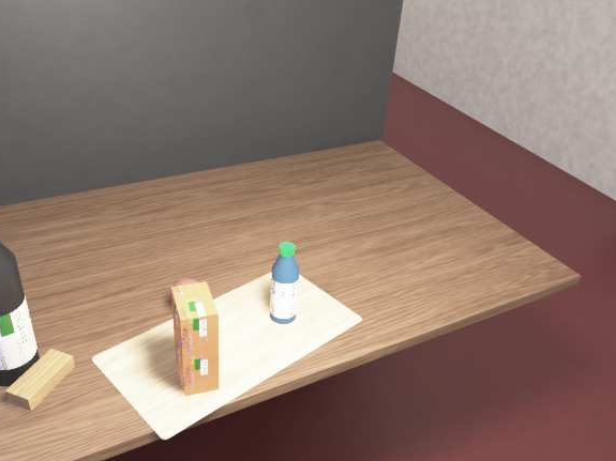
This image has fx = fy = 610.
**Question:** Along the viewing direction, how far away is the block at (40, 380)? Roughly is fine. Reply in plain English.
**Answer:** The block at (40, 380) lies at roughly 1.0 metres from the camera.

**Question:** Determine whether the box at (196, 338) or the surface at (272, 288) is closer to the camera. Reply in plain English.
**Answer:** Looking at the box at (196, 338) and the surface at (272, 288), the camera sits closer to the box at (196, 338).

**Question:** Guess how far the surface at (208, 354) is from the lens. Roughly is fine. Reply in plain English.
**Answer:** Seen from the camera, the surface at (208, 354) lies at a depth of 1.0 metres.

